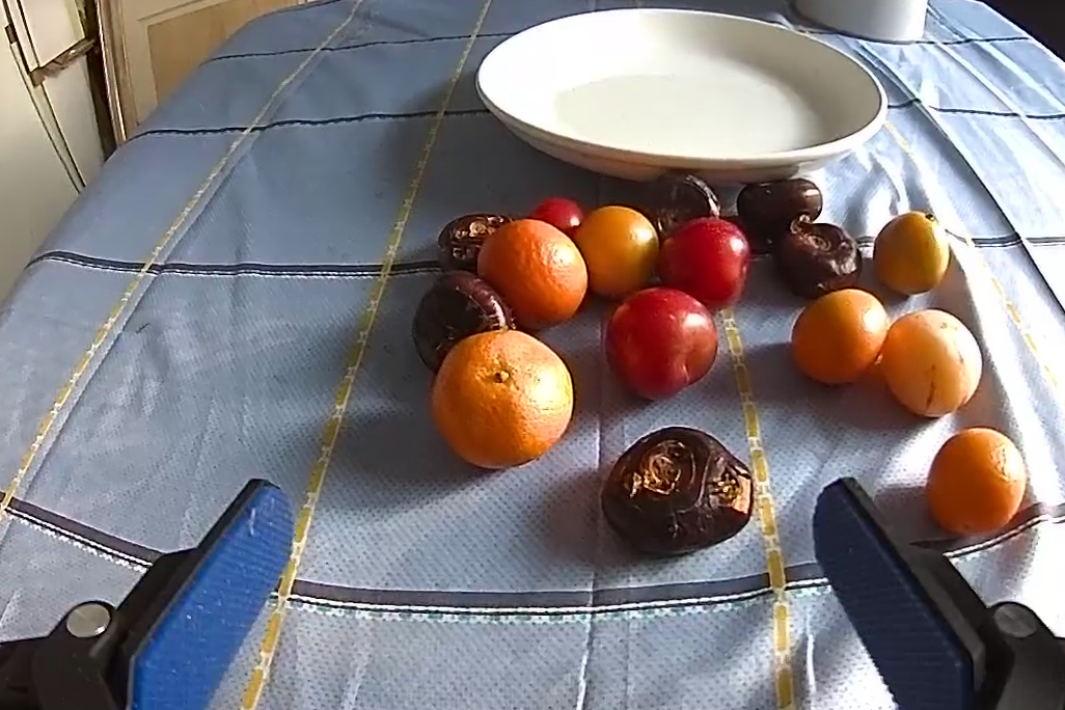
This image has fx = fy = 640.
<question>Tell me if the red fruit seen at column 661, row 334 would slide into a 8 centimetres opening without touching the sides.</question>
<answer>yes</answer>
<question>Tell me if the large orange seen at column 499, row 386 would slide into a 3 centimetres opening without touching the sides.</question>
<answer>no</answer>
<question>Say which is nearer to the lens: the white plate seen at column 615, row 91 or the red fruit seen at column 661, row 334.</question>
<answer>the red fruit</answer>
